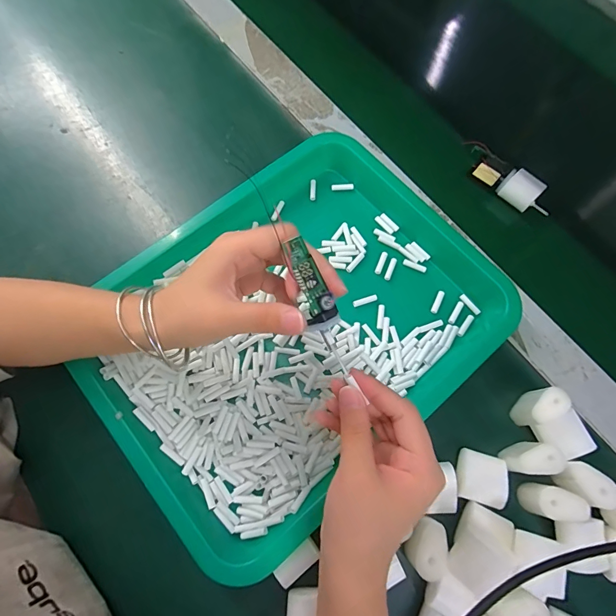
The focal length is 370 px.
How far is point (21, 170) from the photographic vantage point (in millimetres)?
383

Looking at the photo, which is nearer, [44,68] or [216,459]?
[216,459]

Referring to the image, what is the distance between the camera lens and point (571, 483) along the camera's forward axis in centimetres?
27.8

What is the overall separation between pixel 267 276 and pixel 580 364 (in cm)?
29.2

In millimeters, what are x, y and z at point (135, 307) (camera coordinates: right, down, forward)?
(-111, -1, 239)

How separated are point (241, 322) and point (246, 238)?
0.049 m

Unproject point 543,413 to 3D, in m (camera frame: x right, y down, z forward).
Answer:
(0.185, 0.083, 0.292)

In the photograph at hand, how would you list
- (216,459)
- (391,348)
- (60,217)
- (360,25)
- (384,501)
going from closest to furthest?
(384,501)
(216,459)
(391,348)
(60,217)
(360,25)

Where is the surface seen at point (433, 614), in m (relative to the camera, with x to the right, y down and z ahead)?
(0.087, 0.214, 0.258)

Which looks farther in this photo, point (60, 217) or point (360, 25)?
point (360, 25)

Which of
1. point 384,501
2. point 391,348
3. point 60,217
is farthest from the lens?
point 60,217

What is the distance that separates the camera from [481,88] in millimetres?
961

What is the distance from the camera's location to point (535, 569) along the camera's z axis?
226 millimetres

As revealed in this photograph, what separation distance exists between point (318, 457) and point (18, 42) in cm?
57.8

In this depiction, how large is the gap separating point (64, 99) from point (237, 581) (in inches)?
19.64

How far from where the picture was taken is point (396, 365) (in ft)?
1.060

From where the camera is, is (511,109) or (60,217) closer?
(60,217)

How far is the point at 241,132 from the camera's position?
411 millimetres

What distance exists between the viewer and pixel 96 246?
1.194 ft

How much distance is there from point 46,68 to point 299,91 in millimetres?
292

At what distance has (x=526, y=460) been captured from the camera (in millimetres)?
285

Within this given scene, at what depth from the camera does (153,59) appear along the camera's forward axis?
44.2 centimetres

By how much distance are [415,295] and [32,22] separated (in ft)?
1.839
